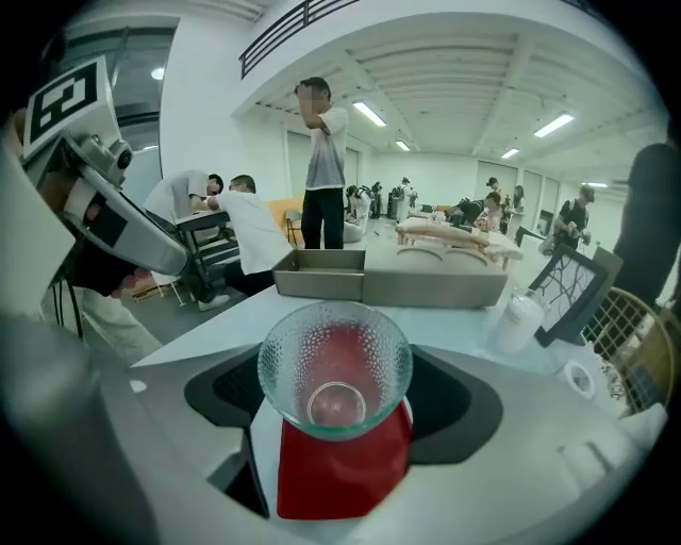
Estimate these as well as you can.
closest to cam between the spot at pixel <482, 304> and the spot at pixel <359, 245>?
spot at pixel <482, 304>
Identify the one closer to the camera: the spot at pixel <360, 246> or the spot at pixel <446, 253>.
spot at pixel <446, 253>
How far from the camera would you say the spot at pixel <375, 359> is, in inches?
3.2
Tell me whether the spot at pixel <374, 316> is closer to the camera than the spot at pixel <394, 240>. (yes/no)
Yes.
